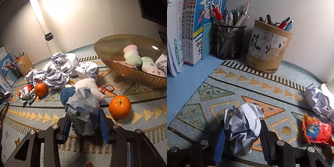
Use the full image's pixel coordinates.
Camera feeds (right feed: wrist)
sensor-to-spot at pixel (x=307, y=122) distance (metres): 0.154
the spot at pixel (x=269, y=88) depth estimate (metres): 0.226
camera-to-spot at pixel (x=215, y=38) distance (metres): 0.268
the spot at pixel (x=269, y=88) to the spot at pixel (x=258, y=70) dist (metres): 0.063
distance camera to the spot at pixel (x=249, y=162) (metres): 0.104
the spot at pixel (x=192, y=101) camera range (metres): 0.154
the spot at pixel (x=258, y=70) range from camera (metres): 0.266
